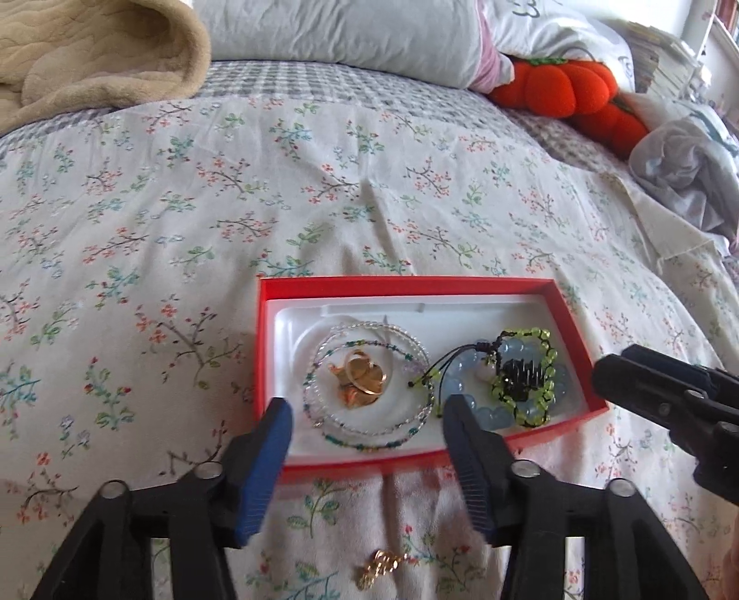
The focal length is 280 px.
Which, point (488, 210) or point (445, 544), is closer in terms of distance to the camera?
point (445, 544)

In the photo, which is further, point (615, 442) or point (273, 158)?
point (273, 158)

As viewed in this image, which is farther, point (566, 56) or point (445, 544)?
point (566, 56)

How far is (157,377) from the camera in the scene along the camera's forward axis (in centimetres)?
17.0

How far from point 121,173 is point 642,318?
0.612 metres

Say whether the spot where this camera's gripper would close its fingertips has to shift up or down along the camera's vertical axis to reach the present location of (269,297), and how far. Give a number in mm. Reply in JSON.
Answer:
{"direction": "up", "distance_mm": 42}

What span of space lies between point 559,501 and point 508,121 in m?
0.638

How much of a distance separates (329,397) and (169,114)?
36.6 cm

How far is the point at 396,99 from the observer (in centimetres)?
43.3

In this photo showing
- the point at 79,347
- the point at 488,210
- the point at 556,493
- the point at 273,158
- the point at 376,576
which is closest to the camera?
the point at 556,493

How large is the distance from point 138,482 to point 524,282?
0.820 ft

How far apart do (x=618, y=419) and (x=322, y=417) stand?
22.9 cm

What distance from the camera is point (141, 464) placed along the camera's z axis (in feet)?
0.450

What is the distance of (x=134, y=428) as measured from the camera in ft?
0.486

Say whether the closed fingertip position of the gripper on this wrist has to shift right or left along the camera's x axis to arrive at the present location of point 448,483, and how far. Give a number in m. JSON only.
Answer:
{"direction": "right", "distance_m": 0.044}

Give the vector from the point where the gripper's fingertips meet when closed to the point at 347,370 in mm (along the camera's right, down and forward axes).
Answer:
(-11, -6, 30)

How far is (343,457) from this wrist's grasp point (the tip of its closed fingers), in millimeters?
32

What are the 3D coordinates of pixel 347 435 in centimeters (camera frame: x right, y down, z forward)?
(-1.0, 5.6, 14.6)

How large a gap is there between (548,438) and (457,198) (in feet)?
0.925

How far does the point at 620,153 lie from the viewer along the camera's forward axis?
0.572 metres

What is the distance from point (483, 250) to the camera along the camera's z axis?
289mm

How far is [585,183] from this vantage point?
43.2cm

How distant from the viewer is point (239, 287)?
0.221 metres

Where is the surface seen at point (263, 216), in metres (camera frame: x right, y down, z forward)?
(-0.096, -0.085, 0.287)

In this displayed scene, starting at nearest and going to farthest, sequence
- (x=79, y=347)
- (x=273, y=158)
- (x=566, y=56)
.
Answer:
(x=79, y=347), (x=273, y=158), (x=566, y=56)

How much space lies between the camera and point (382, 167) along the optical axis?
1.159 feet

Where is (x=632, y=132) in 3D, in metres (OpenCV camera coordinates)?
(0.613, -0.416, 0.529)
